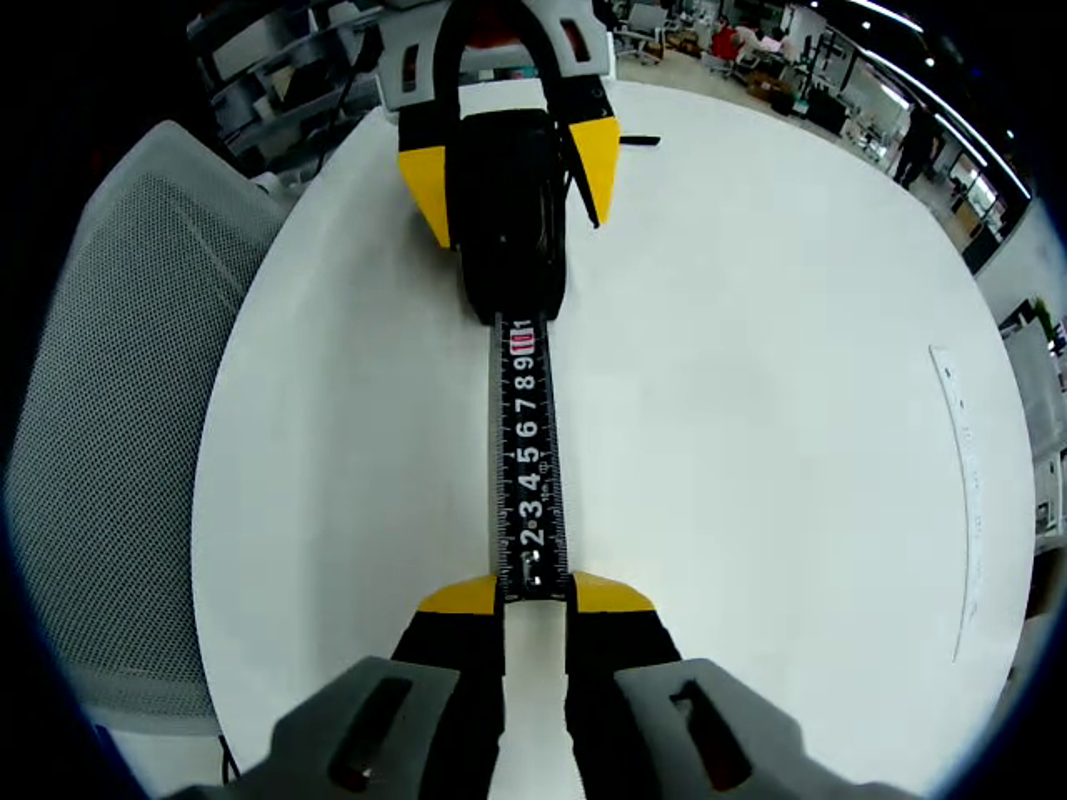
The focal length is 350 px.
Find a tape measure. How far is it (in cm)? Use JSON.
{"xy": [530, 532], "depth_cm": 11.4}
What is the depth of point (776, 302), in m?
0.171
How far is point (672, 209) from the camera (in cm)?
19.9
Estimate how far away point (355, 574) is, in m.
0.125
